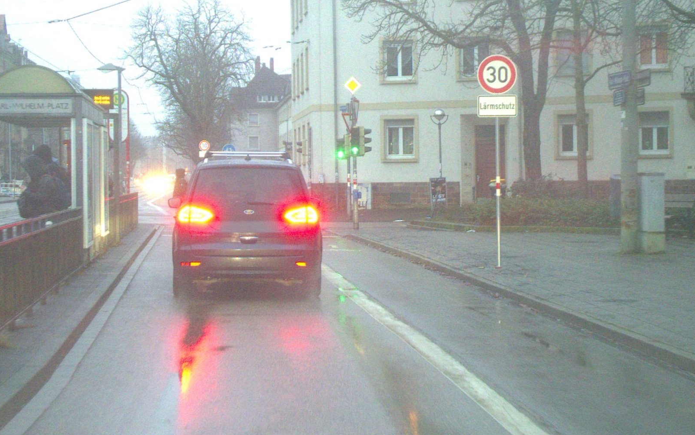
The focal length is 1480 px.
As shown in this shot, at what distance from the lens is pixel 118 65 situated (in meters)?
35.4

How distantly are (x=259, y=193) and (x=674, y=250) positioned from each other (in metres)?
9.38

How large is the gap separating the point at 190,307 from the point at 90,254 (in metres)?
3.62

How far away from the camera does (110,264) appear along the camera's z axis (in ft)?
74.3

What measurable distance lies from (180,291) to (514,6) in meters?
29.8

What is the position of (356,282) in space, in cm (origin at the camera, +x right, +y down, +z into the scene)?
(12, 89, 2041)

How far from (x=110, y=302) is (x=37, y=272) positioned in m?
2.69

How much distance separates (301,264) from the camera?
1735 cm

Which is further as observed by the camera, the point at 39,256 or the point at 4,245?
the point at 39,256

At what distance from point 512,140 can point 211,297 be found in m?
39.7

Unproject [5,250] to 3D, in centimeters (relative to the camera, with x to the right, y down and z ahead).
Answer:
(-280, 27, 1210)

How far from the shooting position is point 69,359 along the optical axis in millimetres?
11938

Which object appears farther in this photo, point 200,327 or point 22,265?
point 200,327

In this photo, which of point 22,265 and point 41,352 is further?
point 22,265

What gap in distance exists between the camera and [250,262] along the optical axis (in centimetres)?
1717

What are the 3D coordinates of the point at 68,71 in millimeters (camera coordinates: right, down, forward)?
(-3994, -2074, 21167)

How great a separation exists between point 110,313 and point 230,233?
184cm

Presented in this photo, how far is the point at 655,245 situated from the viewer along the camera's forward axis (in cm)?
2218

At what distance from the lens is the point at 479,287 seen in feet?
73.9

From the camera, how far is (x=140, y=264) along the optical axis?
23.9 meters

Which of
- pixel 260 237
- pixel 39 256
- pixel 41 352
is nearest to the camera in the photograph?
pixel 41 352

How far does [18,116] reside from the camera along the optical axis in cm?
2243

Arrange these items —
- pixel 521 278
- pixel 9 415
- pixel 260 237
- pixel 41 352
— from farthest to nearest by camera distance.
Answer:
pixel 521 278, pixel 260 237, pixel 41 352, pixel 9 415
